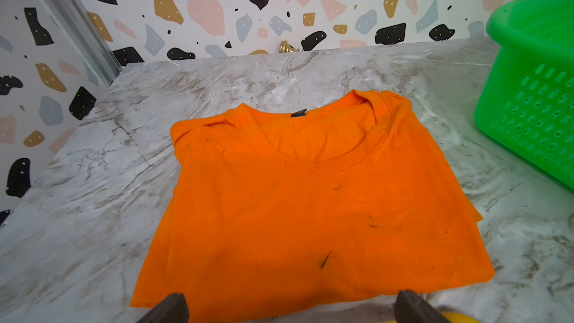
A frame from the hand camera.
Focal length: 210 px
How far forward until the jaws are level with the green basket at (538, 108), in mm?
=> 125 millimetres.
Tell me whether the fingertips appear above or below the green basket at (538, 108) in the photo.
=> Below.
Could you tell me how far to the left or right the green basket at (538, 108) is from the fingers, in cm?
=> Right 20.9 centimetres.
